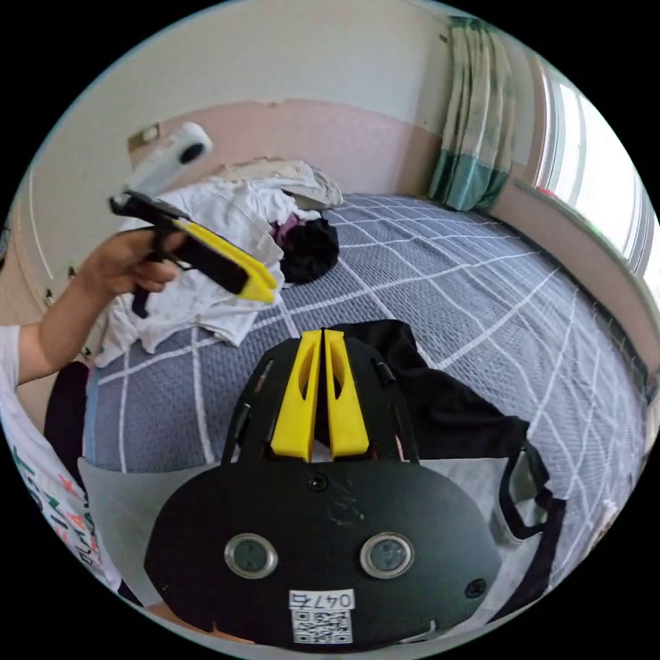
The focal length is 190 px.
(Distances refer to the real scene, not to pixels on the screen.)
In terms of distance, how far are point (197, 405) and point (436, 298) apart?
45.4 centimetres

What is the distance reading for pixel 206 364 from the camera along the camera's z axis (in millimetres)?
244

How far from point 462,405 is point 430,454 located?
0.265ft

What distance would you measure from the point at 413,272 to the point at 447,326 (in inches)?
6.57

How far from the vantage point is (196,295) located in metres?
0.296

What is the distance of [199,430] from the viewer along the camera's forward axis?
18.6 cm

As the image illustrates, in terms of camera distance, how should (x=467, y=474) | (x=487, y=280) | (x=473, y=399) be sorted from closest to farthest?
(x=467, y=474) → (x=473, y=399) → (x=487, y=280)

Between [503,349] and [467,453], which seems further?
[503,349]

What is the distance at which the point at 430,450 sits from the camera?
0.592ft

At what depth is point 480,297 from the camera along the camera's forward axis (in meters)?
0.377

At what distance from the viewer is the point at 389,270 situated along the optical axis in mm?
411

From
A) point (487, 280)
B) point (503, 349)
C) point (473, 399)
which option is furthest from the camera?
point (487, 280)

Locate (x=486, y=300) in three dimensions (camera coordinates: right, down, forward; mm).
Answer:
(373, -80, 371)

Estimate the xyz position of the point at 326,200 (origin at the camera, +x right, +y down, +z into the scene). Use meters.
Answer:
(-0.020, -0.498, 0.622)

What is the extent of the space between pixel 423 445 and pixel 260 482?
0.210 m

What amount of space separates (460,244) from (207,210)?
0.778 metres

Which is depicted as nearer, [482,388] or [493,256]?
[482,388]

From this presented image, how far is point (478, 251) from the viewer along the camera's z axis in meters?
0.552

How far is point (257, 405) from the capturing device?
2.81 inches

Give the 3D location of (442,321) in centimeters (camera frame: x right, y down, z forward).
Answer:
(20.3, -2.2, 31.9)

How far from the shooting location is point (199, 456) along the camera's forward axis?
16.6cm

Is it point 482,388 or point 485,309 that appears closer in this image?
point 482,388

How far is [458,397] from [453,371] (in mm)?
49
